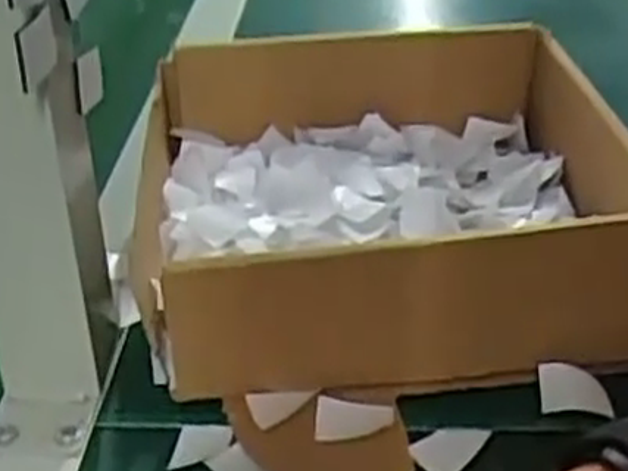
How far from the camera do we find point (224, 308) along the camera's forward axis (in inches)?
15.99

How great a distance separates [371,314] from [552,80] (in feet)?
0.623

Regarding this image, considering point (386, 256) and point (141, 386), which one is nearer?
point (386, 256)

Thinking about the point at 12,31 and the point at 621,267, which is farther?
the point at 621,267

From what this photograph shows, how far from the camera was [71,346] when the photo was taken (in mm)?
430

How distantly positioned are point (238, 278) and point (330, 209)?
0.351ft

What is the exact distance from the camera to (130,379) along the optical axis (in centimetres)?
44.9

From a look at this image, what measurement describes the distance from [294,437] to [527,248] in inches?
4.47

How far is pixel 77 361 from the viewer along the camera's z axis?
43.2 centimetres

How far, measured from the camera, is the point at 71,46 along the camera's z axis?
0.390 m

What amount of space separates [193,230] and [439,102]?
23.0cm

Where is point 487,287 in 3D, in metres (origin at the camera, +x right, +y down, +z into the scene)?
(0.066, 0.020, 0.415)

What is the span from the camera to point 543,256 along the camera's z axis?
16.10 inches

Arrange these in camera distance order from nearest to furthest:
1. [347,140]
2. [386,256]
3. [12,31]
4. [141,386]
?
[12,31], [386,256], [141,386], [347,140]

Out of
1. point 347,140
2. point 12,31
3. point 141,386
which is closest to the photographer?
point 12,31

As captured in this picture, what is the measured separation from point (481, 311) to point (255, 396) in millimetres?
95

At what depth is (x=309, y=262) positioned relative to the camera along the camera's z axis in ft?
1.301

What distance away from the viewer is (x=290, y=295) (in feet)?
1.330

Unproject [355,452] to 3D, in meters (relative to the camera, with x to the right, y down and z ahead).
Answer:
(0.015, 0.081, 0.408)

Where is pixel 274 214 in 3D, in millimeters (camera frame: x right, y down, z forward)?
(-18, -10, 490)

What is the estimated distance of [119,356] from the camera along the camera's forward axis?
454mm

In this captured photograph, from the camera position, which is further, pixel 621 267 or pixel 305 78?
pixel 305 78

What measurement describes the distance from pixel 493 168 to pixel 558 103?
2.03 inches
